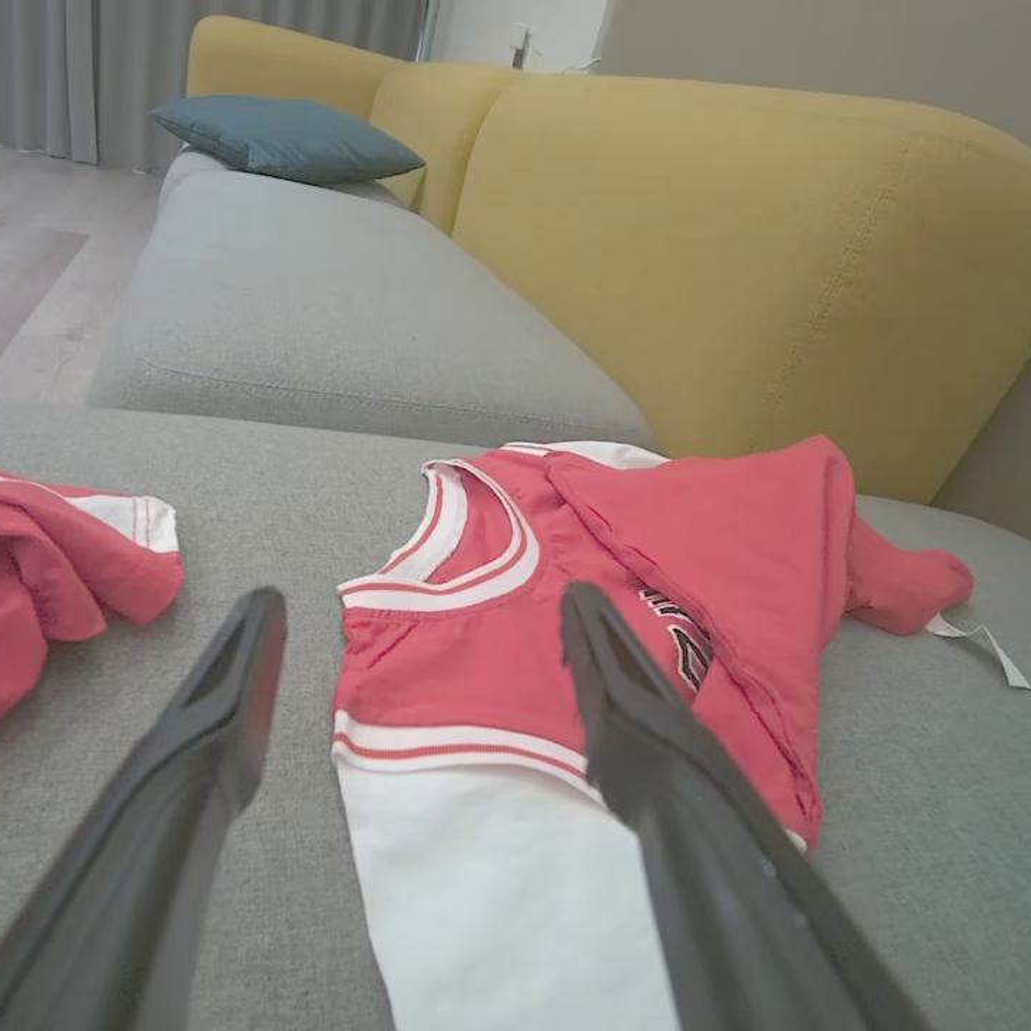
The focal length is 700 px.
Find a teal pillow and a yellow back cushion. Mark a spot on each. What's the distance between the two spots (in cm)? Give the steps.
Teal pillow: pixel (294, 141), depth ≈ 150.2 cm
Yellow back cushion: pixel (791, 252), depth ≈ 64.4 cm
Difference in the image plane ≈ 86.5 cm
Depth difference = 150.2 − 64.4 = 85.8 cm
Straight-line distance = √(difference in the image plane² + depth difference²) = √(86.5² + 85.8²) = 121.8 cm
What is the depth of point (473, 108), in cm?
153.0
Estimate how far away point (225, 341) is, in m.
0.618
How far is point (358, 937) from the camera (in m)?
0.185
